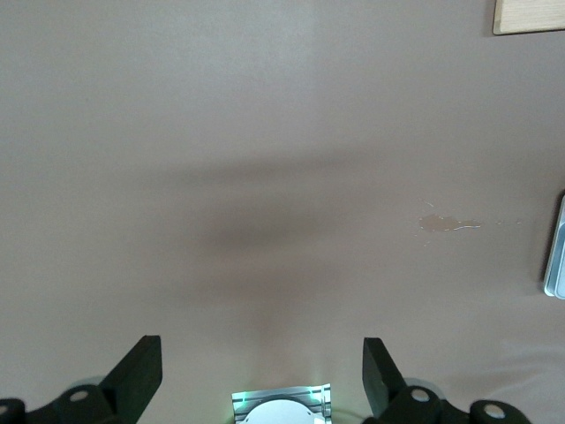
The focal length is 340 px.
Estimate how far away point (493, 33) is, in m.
0.475
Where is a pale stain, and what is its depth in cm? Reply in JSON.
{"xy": [434, 223], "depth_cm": 57.1}
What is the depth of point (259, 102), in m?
0.487
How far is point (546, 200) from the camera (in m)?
0.571
